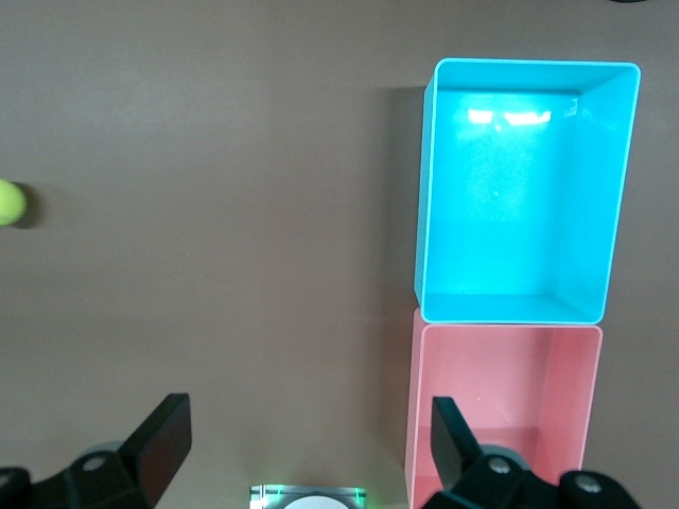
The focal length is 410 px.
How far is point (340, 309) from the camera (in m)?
0.625
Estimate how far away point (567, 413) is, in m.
0.598
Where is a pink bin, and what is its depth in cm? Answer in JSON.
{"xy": [520, 381], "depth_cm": 65.2}
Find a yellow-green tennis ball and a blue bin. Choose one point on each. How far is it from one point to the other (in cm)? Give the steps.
Yellow-green tennis ball: at (13, 198), depth ≈ 55.4 cm
Blue bin: at (526, 138), depth ≈ 57.9 cm
Offset in the image plane ≈ 71.5 cm
Depth offset = 57.9 - 55.4 = 2.5 cm
Straight-line distance = sqrt(offset in the image plane^2 + depth offset^2) = sqrt(71.5^2 + 2.5^2) = 71.5 cm
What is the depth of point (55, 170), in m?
0.579
